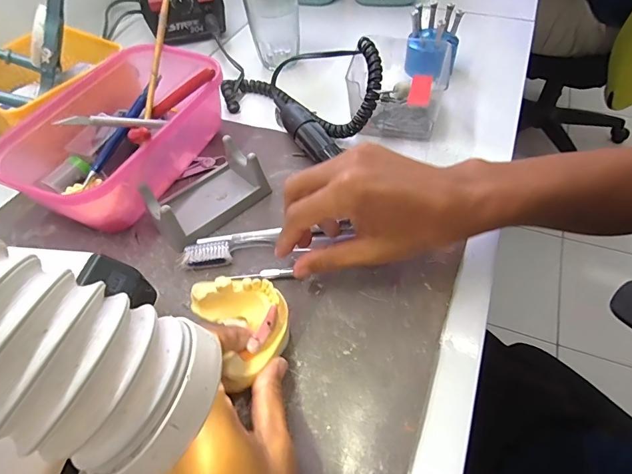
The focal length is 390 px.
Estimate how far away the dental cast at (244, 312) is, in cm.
24.8
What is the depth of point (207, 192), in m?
0.313
